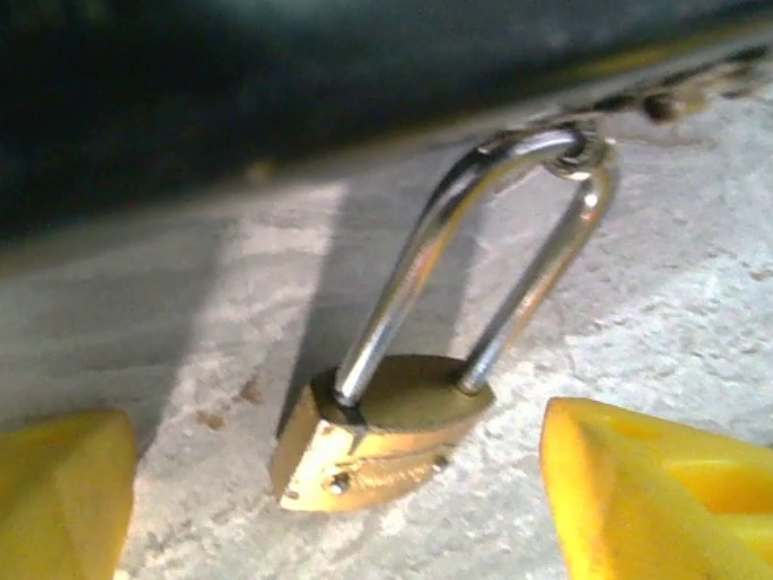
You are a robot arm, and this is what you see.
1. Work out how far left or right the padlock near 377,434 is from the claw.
right 7 millimetres
